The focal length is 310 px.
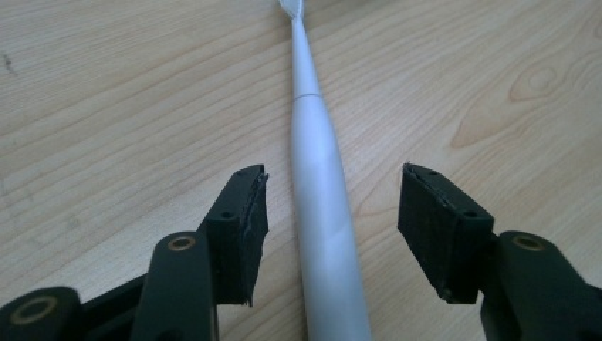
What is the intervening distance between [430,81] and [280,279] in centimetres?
14.5

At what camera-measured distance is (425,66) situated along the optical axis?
192 mm

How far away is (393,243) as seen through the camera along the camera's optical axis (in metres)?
0.151

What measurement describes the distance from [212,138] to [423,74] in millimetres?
133

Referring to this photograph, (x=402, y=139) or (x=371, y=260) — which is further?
(x=402, y=139)

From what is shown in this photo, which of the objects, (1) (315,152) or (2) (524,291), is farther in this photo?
(1) (315,152)

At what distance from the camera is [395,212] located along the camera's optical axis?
0.513 feet

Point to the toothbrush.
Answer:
[320, 185]

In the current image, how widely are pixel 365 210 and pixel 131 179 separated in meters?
0.116

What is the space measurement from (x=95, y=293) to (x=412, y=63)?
207 millimetres

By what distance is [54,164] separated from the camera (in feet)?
0.485

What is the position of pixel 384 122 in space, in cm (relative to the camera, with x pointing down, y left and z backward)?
(-2.7, -4.8, -17.4)

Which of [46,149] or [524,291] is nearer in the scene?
[524,291]

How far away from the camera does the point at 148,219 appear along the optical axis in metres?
0.143

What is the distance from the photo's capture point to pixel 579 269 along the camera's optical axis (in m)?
0.155

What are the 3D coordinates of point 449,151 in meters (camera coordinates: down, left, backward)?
(-0.010, -0.084, -0.172)

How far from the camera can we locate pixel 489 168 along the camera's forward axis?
0.171 metres

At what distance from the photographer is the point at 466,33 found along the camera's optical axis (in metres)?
0.205
